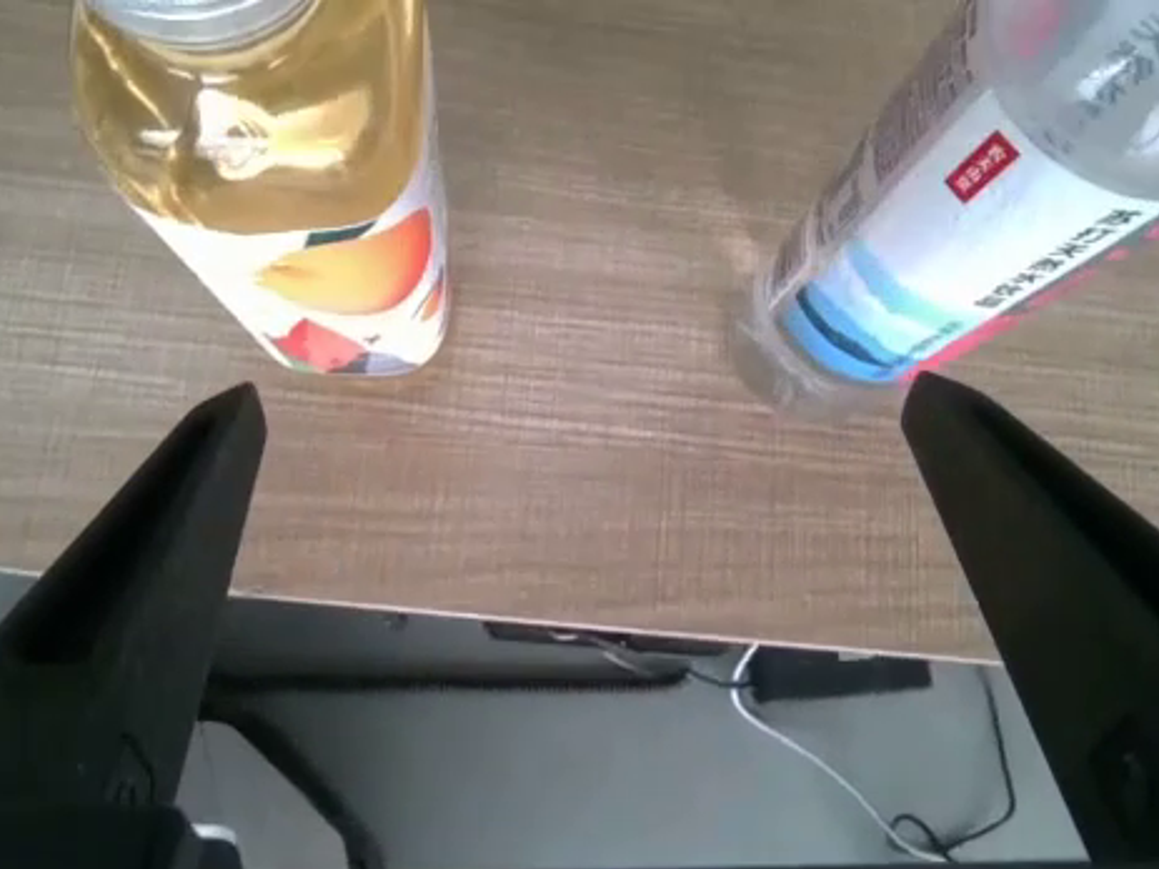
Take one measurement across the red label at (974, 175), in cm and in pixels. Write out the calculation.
Physical size ≈ 1.3 cm
Edge pixels: (956, 195), (1007, 143)
Size in pixels = sqrt((1007 - 956)^2 + (195 - 143)^2) = 73 px
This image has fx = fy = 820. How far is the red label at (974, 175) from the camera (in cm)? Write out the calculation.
Depth = focal length * physical size / size in pixels = 820 * 1.3 / 73 = 14.6 cm
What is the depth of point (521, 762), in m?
1.00
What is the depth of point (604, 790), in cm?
100.5
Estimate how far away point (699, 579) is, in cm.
26.9
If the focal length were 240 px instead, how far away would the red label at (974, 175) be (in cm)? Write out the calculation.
Depth = focal length * physical size / size in pixels = 240 * 1.3 / 73 = 4.3 cm
